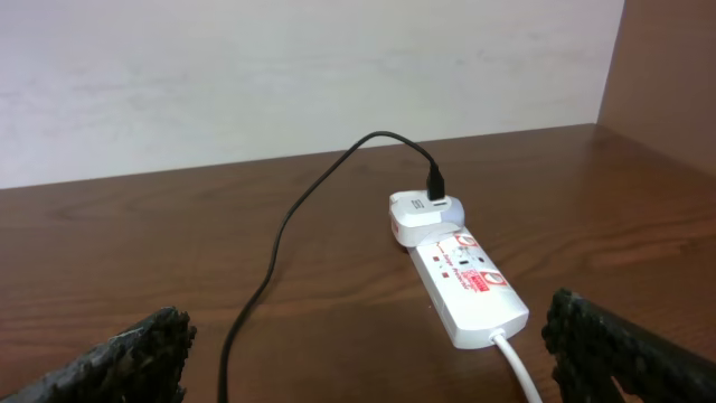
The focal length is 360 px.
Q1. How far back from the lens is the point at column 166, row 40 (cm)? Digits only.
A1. 50.4

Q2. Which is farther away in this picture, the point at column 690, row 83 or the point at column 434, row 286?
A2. point at column 690, row 83

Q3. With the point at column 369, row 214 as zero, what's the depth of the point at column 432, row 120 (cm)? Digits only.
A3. 18.0

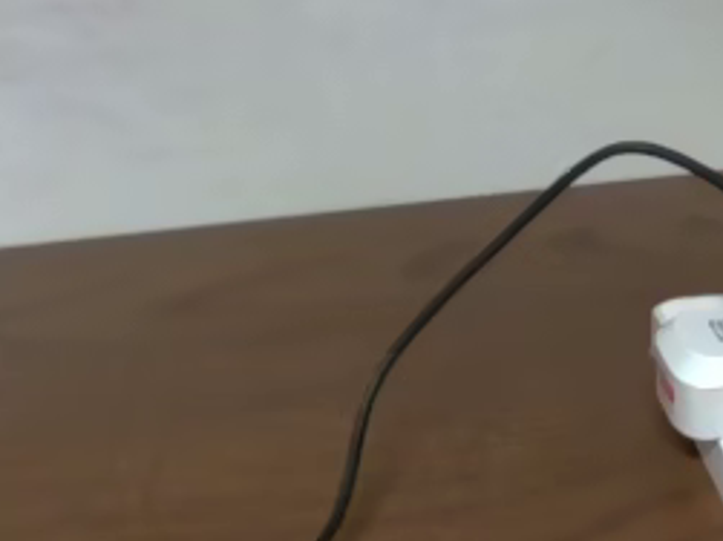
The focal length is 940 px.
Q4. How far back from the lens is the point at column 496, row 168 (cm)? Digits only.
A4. 61.6

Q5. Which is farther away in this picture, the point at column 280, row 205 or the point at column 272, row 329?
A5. point at column 280, row 205

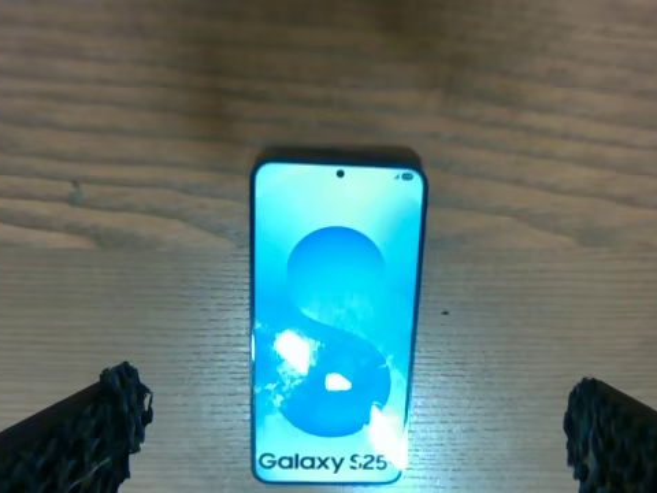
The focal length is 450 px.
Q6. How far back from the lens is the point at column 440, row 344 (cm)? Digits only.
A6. 21.4

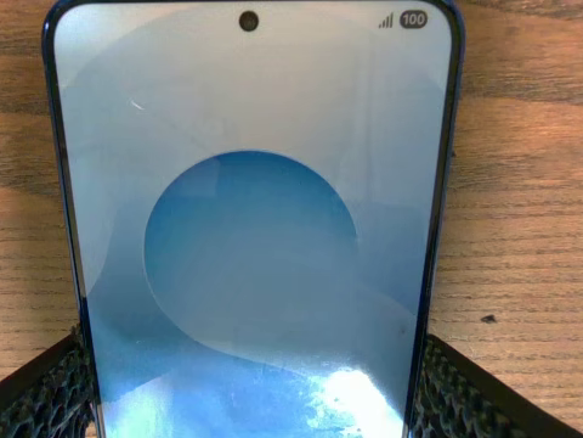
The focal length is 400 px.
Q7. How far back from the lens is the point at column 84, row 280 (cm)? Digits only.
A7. 7.7

